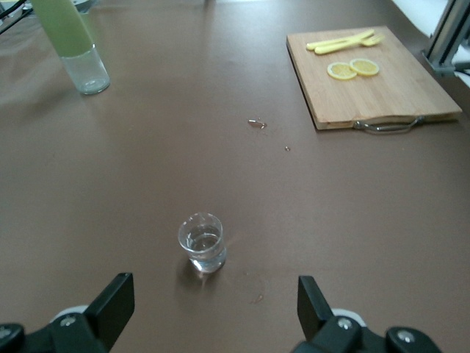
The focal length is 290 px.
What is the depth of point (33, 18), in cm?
90.6
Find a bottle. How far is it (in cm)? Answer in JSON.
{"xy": [59, 18], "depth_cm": 49.5}
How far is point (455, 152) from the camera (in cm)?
42.9
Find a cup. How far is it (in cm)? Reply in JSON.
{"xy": [200, 234], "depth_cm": 36.5}
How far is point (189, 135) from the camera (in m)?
0.498
